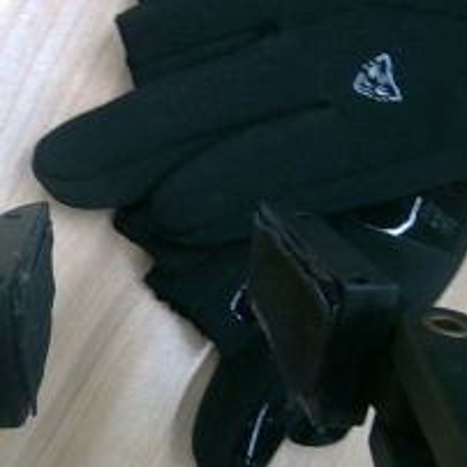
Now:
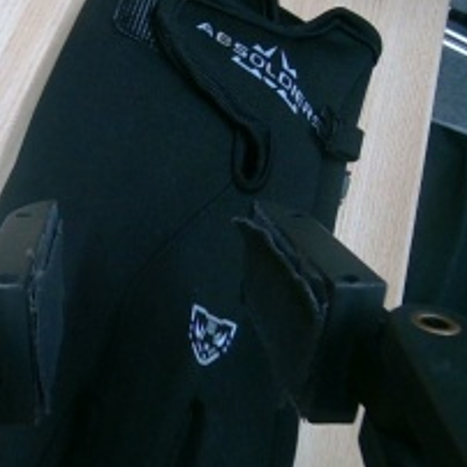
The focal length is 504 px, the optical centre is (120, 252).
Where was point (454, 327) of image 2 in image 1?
on the gripper
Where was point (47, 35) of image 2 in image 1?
out of view
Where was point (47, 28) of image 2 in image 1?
out of view
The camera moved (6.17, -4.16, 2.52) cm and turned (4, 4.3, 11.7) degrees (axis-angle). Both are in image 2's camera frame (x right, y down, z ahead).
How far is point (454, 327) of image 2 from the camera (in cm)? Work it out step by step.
Match in image 1: it moves with the camera, so can't triangulate
Depth ≈ 7.1 cm
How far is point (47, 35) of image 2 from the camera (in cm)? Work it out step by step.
Match in image 1: out of view, so can't triangulate
Depth ≈ 17.2 cm
